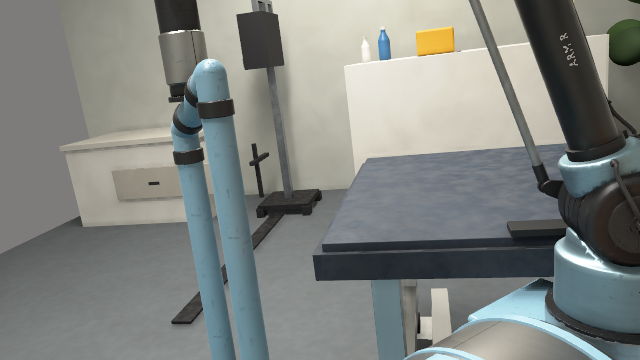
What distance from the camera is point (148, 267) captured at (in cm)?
294.6

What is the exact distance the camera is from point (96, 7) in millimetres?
4232

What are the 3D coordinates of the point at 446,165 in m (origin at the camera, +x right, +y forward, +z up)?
(0.403, 1.530, 0.046)

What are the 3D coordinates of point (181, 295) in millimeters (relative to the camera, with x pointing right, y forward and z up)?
(-723, 2506, -603)

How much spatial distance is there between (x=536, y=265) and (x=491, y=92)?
1.963 metres

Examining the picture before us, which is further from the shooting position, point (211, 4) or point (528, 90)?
point (211, 4)

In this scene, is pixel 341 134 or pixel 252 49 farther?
pixel 341 134

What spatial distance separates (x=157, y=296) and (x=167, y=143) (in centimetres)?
146.3

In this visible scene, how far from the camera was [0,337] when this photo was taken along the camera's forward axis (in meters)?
2.297

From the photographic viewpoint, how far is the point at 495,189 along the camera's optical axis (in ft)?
3.999

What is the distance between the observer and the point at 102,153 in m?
3.789

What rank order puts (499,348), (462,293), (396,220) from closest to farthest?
(499,348) < (396,220) < (462,293)

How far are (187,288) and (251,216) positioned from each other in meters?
1.197

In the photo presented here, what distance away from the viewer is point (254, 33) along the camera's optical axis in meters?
3.339

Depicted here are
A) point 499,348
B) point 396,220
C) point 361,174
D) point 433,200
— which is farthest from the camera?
point 361,174

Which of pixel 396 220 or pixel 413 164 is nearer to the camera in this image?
pixel 396 220

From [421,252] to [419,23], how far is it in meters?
3.136

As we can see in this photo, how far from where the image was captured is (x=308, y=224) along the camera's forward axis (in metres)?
3.374

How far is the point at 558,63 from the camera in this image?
25.86 inches

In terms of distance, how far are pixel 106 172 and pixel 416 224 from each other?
338.1 cm

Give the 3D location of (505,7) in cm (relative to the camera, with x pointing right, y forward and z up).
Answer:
(137.8, 356.7, 128.2)

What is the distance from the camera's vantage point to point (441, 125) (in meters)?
2.779

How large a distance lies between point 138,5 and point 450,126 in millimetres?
2953
